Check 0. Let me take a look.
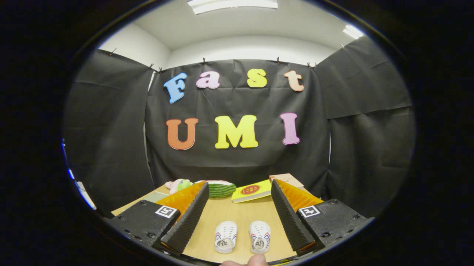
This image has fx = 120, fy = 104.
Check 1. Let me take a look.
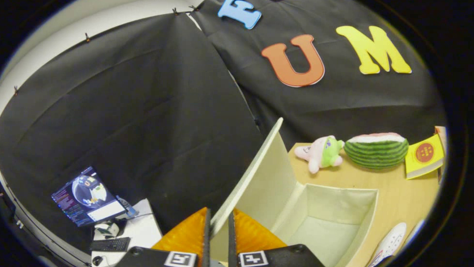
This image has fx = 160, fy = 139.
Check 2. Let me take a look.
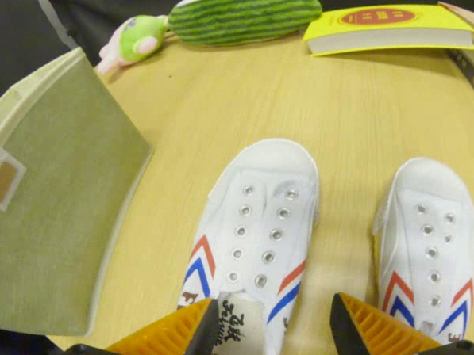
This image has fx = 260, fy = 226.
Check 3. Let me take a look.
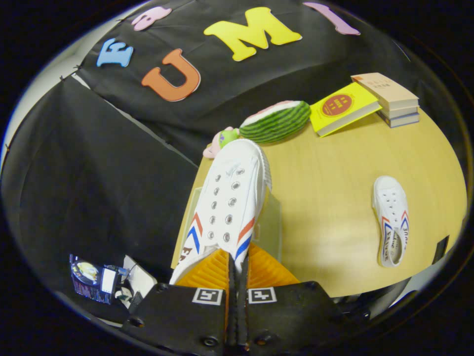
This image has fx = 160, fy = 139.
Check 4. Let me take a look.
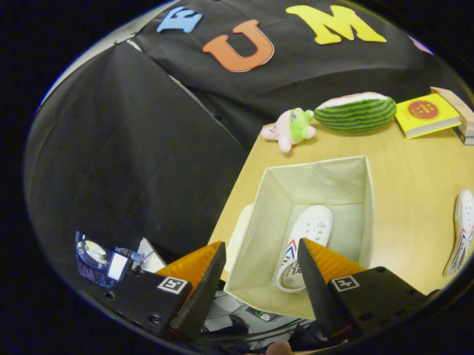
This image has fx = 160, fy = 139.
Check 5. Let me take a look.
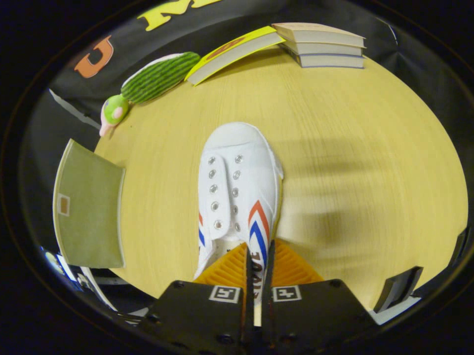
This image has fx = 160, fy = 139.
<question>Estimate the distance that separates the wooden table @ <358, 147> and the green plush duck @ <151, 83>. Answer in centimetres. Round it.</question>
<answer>55 cm</answer>
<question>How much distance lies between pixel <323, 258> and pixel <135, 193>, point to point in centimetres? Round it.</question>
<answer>34 cm</answer>
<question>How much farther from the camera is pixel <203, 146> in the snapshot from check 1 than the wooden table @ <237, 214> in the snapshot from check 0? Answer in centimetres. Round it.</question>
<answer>40 cm</answer>
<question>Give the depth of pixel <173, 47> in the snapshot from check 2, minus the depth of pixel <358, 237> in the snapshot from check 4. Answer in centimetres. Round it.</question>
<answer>31 cm</answer>
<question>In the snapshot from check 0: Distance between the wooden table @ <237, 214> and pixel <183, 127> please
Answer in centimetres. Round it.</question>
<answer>87 cm</answer>
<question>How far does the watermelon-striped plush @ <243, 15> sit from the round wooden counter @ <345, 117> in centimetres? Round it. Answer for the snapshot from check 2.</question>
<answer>29 cm</answer>
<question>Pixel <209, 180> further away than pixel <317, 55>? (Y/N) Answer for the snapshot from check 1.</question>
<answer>Y</answer>
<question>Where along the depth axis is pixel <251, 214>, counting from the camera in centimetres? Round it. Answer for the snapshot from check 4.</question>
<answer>27 cm</answer>
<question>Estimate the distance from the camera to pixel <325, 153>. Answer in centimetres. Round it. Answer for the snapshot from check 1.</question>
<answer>56 cm</answer>
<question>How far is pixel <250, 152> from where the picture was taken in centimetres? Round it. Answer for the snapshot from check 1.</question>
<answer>103 cm</answer>
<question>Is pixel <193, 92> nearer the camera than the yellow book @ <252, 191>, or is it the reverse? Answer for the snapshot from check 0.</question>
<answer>The yellow book @ <252, 191></answer>
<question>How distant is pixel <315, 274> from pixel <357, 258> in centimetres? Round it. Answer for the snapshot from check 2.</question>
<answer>4 cm</answer>
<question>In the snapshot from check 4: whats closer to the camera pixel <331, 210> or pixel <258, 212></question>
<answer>Pixel <258, 212></answer>
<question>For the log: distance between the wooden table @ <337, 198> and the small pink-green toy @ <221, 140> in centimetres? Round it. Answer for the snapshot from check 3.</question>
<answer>50 cm</answer>
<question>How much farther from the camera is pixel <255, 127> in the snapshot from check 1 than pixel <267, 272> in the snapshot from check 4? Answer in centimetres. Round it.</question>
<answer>74 cm</answer>
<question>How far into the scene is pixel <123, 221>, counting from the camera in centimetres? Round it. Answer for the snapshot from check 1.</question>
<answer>64 cm</answer>
